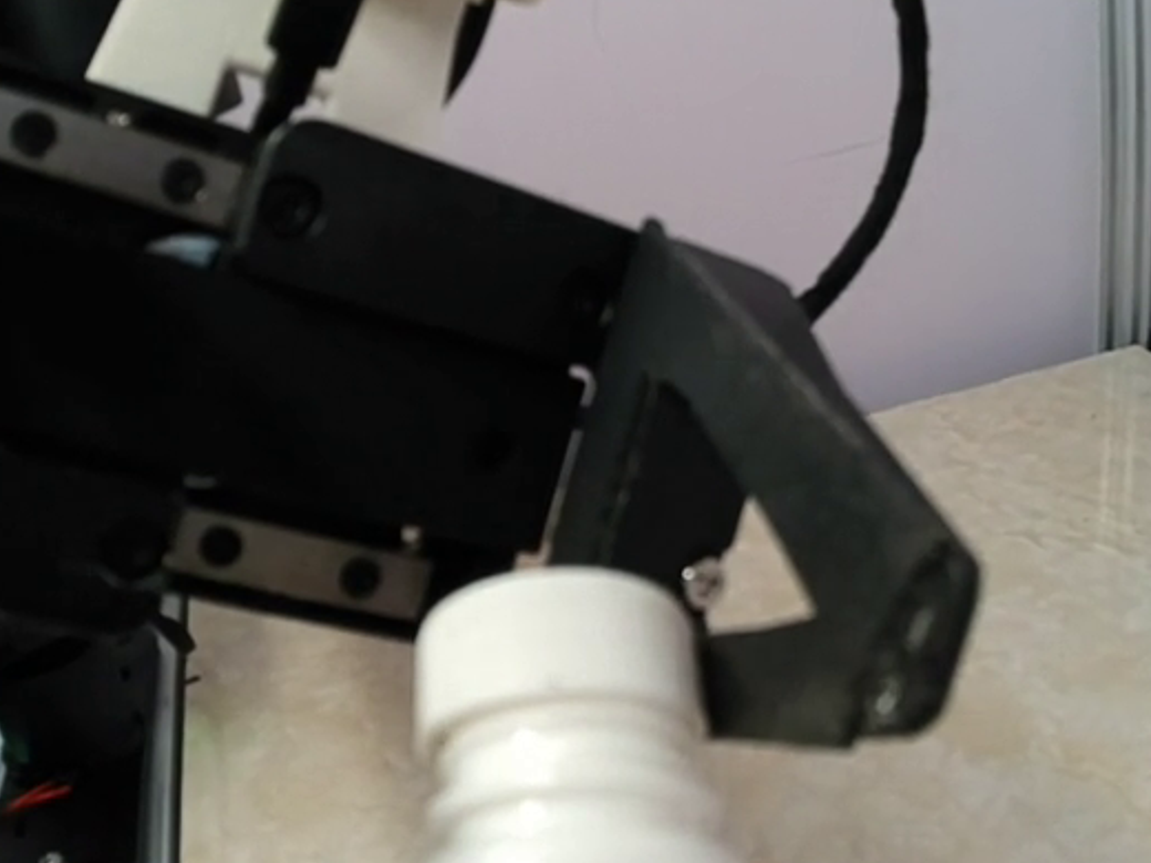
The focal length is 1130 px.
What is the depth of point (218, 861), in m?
0.426
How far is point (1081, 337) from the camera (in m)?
0.872
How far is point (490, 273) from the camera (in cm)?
14.4
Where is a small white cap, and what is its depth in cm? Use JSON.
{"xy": [552, 636], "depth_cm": 9.2}
